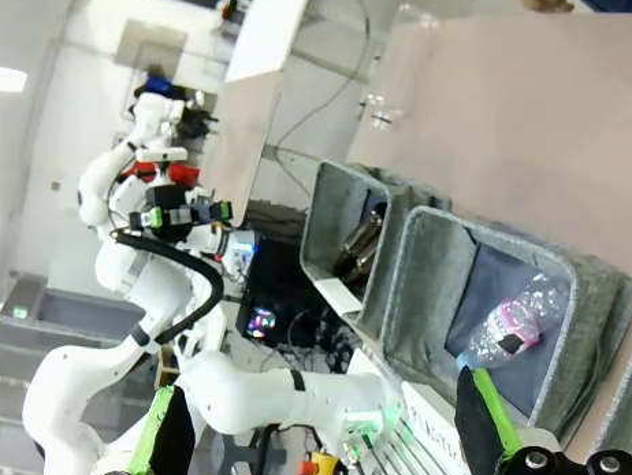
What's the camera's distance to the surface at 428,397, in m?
Approx. 0.580 metres.
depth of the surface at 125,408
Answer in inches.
Approx. 159.0 inches.
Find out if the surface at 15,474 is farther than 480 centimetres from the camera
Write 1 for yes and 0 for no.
0
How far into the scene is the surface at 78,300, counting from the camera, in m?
Approx. 5.207 metres.
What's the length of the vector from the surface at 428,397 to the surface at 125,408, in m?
Approx. 4.134 metres.
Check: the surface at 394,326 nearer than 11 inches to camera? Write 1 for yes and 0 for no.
0
